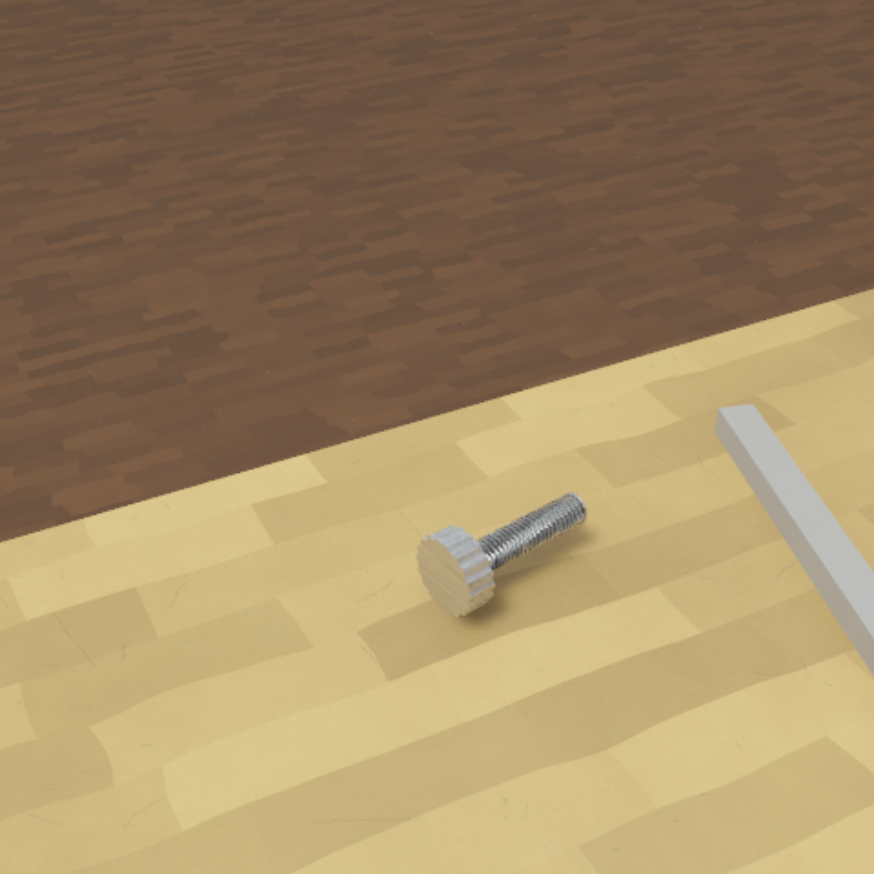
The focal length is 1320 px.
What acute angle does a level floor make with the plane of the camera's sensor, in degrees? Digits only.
55
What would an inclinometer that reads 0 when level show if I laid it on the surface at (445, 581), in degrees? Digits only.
90
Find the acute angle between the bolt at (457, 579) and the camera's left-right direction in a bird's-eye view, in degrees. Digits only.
39
